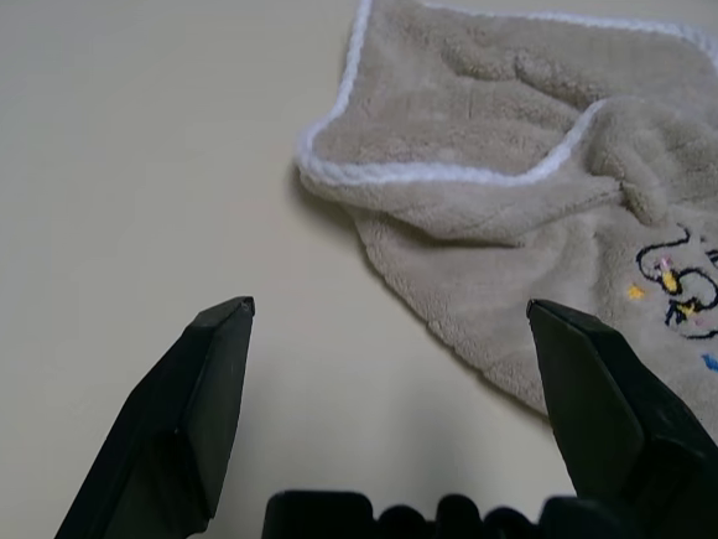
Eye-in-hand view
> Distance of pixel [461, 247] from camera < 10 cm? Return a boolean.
false
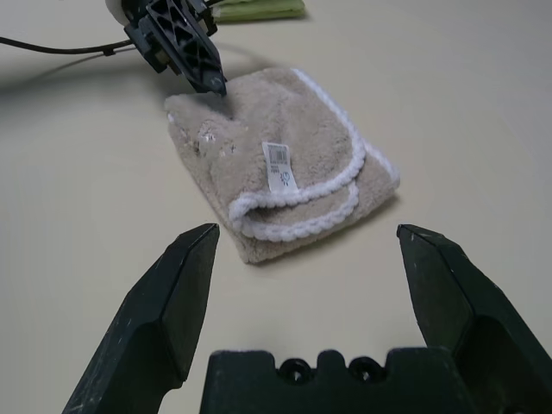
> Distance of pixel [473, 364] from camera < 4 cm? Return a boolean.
false
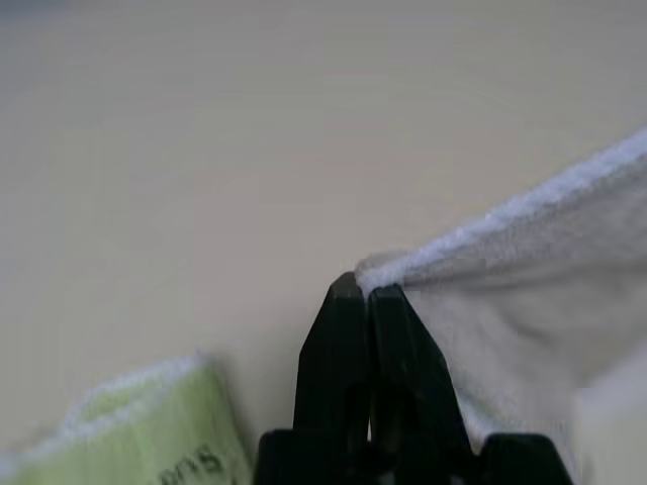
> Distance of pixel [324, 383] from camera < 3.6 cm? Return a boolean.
false
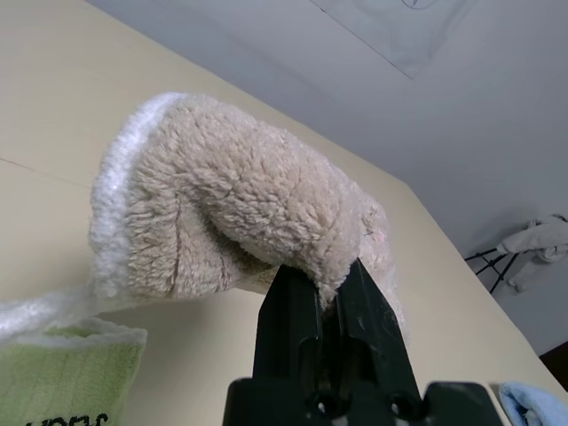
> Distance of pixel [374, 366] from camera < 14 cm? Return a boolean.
true
